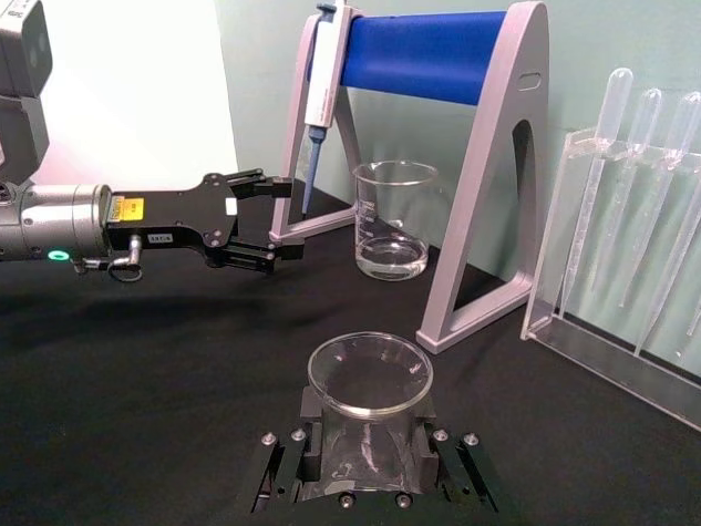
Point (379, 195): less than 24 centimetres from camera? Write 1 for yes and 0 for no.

0

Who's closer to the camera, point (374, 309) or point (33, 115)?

point (33, 115)

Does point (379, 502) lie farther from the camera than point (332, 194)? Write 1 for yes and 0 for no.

0

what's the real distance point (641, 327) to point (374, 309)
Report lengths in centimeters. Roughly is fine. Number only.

24

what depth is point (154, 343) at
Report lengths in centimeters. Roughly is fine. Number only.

40

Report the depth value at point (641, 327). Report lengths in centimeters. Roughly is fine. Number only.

39

